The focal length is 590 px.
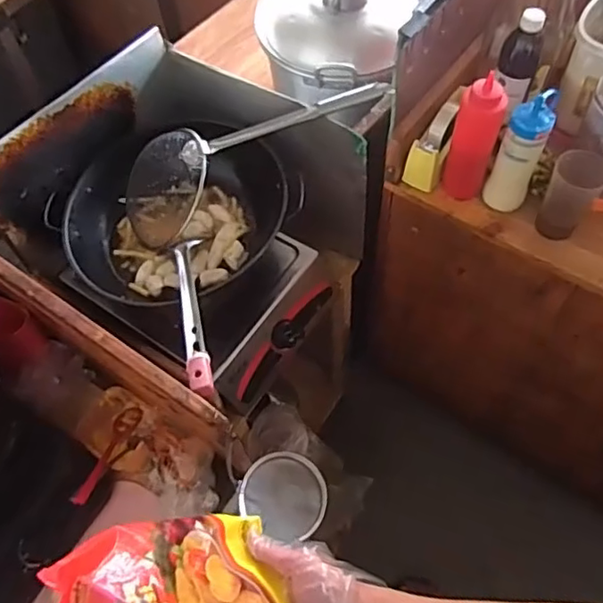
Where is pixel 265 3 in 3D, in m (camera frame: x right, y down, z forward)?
(-0.067, -0.552, 1.085)

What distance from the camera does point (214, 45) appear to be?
134.5 centimetres

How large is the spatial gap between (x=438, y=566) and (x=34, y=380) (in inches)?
47.50

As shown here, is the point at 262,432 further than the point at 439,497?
No

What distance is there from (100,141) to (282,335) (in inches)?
16.40

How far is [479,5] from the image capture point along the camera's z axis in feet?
3.11

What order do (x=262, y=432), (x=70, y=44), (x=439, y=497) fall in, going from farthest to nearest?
1. (x=70, y=44)
2. (x=439, y=497)
3. (x=262, y=432)

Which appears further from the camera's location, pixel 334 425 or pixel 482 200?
pixel 334 425

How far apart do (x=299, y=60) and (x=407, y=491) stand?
1154 millimetres

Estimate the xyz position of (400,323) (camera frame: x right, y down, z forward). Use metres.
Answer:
(0.225, 0.049, 1.329)

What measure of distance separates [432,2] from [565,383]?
742mm

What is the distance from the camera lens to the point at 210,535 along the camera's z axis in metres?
0.52

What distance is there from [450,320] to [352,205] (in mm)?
395

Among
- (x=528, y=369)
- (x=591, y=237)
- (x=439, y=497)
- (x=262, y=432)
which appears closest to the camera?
(x=591, y=237)

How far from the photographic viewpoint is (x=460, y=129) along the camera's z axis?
2.898 feet

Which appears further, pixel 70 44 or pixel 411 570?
pixel 70 44

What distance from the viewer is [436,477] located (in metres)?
1.60

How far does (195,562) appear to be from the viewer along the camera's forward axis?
0.49 metres

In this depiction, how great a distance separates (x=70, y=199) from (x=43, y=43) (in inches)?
54.52

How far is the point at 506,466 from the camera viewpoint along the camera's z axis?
1498 mm

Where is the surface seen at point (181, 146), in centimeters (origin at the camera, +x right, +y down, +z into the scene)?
(-17.4, -22.5, 85.2)

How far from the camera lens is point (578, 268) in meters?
0.89

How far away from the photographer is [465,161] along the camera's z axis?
3.049 ft
